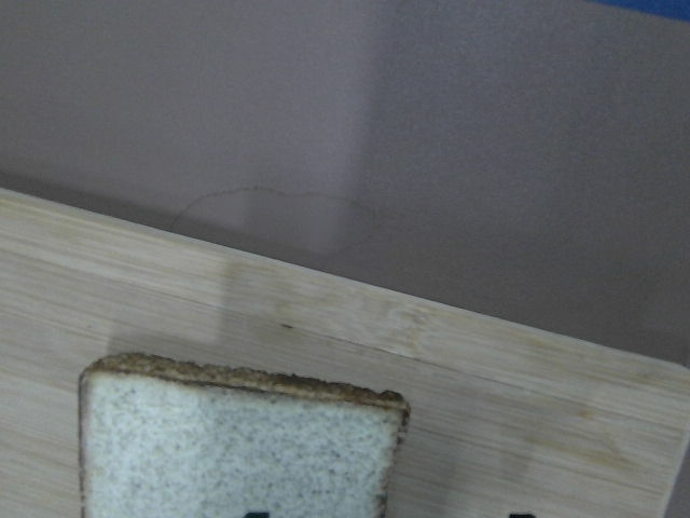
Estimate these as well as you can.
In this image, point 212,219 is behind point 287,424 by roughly 25 mm.
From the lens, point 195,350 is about 176 mm away.
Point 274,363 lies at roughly 174 mm from the camera.
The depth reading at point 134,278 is 176 mm.
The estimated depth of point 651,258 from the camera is 172 mm.
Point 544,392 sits 165 mm from the camera.
